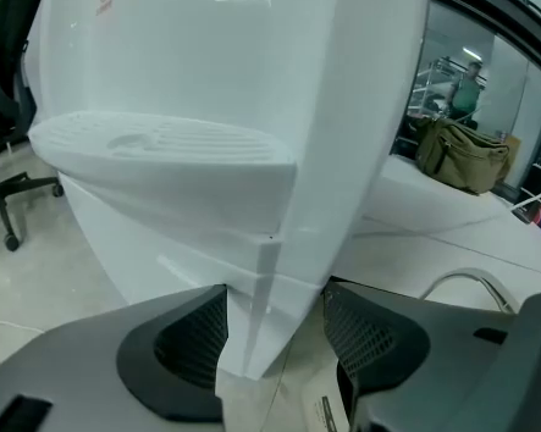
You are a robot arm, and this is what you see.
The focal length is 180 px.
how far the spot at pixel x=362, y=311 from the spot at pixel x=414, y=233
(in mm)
~395mm

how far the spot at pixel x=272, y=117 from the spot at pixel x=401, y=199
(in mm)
~363mm

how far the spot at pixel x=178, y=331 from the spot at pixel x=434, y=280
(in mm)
~591mm

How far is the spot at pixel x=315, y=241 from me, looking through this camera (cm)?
~8.6cm

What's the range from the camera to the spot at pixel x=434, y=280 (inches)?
~15.5in

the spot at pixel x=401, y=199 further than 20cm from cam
yes

